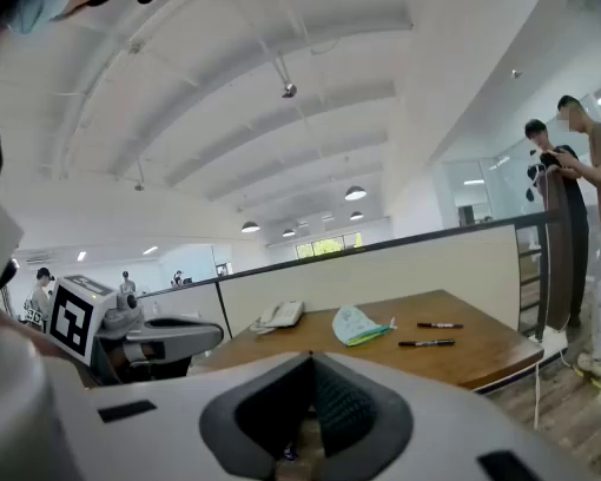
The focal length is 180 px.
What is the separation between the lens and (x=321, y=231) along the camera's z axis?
18.363 feet

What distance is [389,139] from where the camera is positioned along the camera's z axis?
3872 millimetres

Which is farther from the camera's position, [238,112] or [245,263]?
[245,263]

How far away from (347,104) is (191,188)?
14.239ft

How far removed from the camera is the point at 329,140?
3.946 meters

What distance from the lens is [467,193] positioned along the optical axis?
2790 mm

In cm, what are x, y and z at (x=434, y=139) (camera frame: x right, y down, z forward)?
(196.3, -159.8, 212.3)

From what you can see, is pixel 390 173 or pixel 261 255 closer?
pixel 390 173

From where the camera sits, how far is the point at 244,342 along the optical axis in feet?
2.157

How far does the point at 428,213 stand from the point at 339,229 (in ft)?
8.659

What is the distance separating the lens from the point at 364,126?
3.585 m

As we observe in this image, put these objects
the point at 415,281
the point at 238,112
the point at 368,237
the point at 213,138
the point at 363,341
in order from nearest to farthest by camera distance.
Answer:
1. the point at 363,341
2. the point at 415,281
3. the point at 238,112
4. the point at 213,138
5. the point at 368,237

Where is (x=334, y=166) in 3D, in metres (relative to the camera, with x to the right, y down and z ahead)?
(0.894, -2.043, 4.724)

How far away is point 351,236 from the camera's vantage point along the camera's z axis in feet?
17.392

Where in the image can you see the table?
(491,361)

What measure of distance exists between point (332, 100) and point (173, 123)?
2934 mm

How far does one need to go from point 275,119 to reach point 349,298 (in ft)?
12.091

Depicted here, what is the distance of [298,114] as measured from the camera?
3.195m
